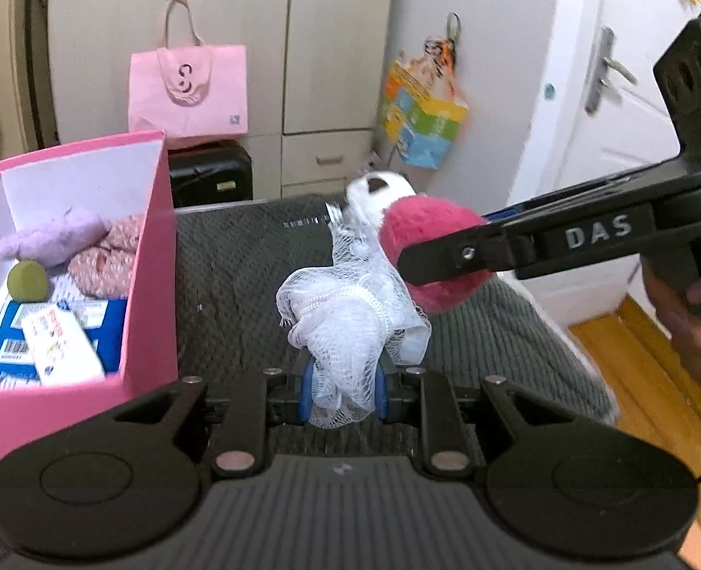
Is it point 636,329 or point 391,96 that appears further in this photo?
point 636,329

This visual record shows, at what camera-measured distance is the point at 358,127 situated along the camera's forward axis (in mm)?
1200

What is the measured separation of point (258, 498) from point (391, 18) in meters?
1.32

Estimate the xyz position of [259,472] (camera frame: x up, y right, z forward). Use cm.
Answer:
(-3.3, -1.6, 5.7)

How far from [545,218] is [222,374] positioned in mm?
217

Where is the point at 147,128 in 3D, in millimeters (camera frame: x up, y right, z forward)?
(381, -500, 744)

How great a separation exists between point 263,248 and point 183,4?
0.85 meters

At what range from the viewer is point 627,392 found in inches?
41.36

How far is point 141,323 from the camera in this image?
144mm

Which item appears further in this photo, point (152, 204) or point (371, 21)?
point (371, 21)

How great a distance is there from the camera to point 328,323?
14.8 cm

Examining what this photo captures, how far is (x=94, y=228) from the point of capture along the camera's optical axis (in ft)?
0.85

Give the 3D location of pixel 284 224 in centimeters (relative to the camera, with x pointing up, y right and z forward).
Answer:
(6.6, -7.2, 39.2)

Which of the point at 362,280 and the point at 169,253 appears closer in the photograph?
the point at 362,280

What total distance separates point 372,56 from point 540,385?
114.4 cm

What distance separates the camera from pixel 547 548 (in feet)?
0.12

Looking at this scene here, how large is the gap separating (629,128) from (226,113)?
109.1cm

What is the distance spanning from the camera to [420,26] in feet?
2.88

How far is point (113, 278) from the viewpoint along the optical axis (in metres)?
0.26

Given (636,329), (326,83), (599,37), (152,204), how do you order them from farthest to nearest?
1. (636,329)
2. (326,83)
3. (599,37)
4. (152,204)

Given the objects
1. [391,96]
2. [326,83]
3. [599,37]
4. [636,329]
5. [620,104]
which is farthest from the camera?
[636,329]

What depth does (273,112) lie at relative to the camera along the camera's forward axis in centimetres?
102.2

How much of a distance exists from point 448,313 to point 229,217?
25.8cm
